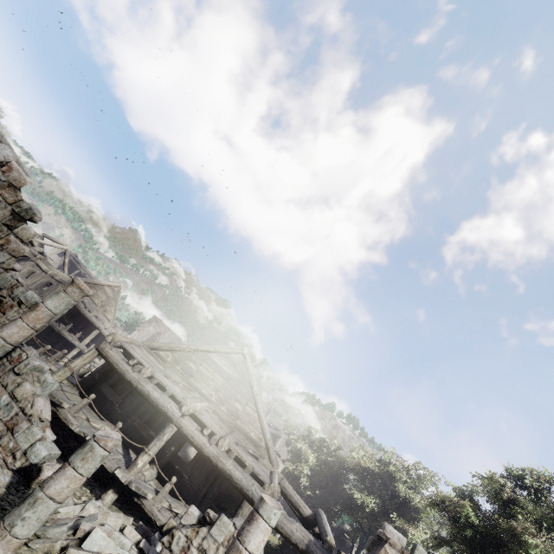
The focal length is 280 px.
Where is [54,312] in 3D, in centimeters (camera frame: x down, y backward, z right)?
(87, -688, -554)

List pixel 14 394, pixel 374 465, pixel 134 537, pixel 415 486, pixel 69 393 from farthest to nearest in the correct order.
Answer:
pixel 374 465 → pixel 415 486 → pixel 69 393 → pixel 14 394 → pixel 134 537

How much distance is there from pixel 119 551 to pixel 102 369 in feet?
27.2

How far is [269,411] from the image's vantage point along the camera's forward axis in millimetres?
31969

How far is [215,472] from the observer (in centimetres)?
1135

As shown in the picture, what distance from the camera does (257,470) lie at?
32.7 feet

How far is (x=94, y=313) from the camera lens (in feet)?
81.7

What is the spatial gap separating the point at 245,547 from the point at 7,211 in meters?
9.38

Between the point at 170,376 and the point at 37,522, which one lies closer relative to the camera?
the point at 37,522

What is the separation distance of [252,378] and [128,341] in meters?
5.97

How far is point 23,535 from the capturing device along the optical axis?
4.76m

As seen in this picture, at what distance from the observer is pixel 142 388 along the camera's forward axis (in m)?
10.6

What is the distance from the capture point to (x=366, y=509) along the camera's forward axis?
18234 millimetres

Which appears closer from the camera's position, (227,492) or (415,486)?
(415,486)

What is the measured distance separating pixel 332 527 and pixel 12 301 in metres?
34.2

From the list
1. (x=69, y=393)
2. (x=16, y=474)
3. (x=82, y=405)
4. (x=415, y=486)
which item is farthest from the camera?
(x=415, y=486)

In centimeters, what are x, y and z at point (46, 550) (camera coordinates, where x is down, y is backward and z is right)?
(510, -517, -431)

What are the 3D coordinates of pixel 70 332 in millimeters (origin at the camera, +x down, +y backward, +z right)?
(5184, -25719, -19169)

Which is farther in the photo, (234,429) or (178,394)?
(234,429)

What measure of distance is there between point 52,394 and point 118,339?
279 cm

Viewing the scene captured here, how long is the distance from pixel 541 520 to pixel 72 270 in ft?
186

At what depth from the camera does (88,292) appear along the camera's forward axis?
735 cm

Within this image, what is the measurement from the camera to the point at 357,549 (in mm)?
23875
